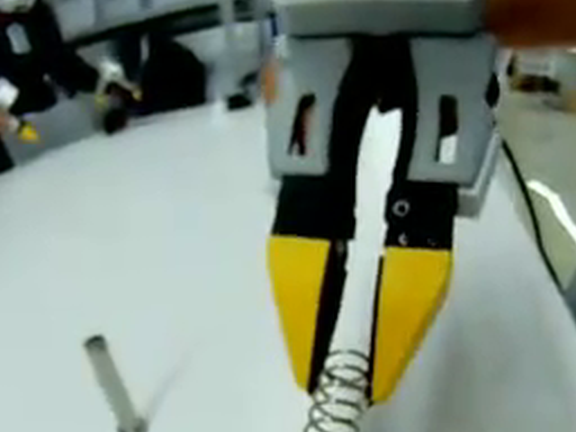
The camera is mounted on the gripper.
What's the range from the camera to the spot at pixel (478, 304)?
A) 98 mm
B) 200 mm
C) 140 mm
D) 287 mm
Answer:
D)
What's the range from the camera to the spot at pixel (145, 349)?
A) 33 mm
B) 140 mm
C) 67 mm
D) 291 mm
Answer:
D)
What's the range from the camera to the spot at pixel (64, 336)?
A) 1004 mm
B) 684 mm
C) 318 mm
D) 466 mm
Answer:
C)
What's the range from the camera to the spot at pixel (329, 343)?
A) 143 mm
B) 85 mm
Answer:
A)
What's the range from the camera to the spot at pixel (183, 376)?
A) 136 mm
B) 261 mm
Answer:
B)
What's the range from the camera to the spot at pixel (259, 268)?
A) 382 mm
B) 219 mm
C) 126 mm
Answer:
A)
